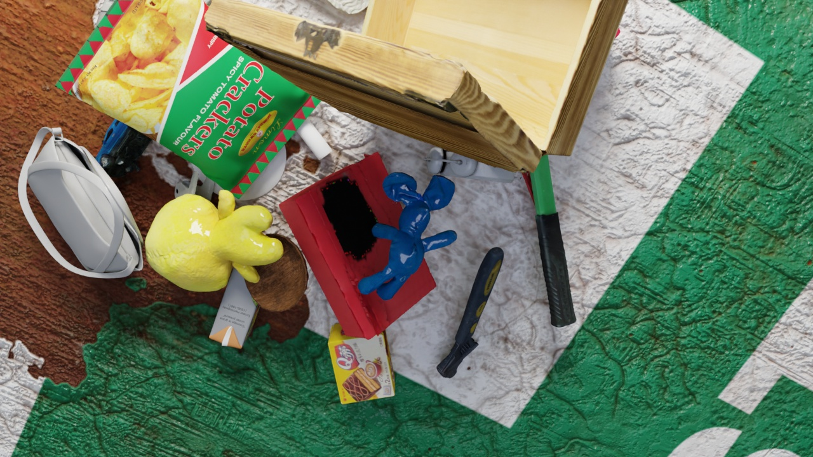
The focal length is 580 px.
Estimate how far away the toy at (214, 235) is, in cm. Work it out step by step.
Opposite edges: (144, 246), (283, 246)
Physical size parallel to the image plane: about 17.9 cm
Apparent size = 283 - 144 = 139 px
Distance from the camera = focal length * physical size / apparent size = 580 * 17.9 / 139 = 74.7 cm
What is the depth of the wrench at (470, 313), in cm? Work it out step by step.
Opposite edges: (502, 250), (447, 378)
Physical size parallel to the image plane: about 19.6 cm
Apparent size = sqrt((502 - 447)^2 + (378 - 250)^2) = 139 px
Distance from the camera = focal length * physical size / apparent size = 580 * 19.6 / 139 = 81.8 cm
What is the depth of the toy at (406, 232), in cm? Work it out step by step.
Opposite edges: (411, 176), (381, 299)
Physical size parallel to the image plane: about 15.2 cm
Apparent size = sqrt((411 - 381)^2 + (299 - 176)^2) = 127 px
Distance from the camera = focal length * physical size / apparent size = 580 * 15.2 / 127 = 69.4 cm
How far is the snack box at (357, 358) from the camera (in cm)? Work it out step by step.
Opposite edges: (341, 327), (341, 403)
Physical size parallel to the image plane: about 11.4 cm
Apparent size = 403 - 327 = 76 px
Distance from the camera = focal length * physical size / apparent size = 580 * 11.4 / 76 = 87.0 cm
